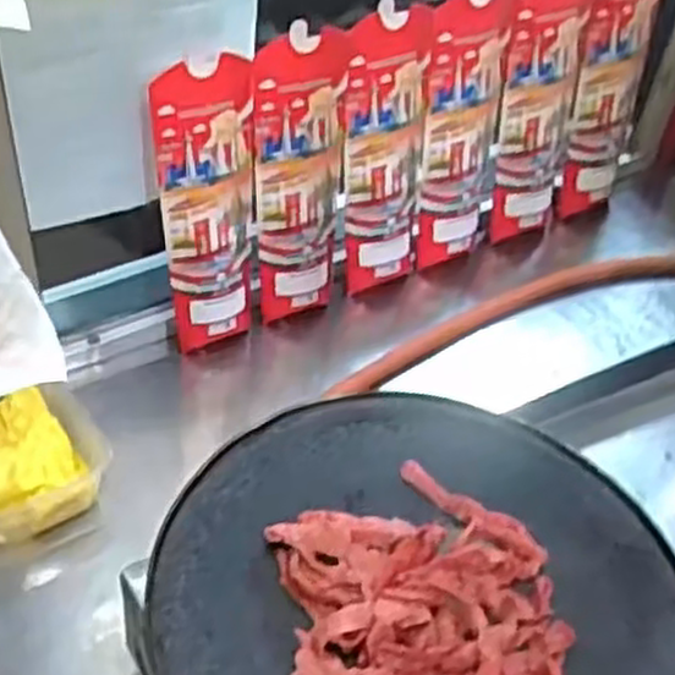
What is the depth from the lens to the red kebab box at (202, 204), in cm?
80.3
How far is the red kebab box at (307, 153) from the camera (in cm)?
82.8
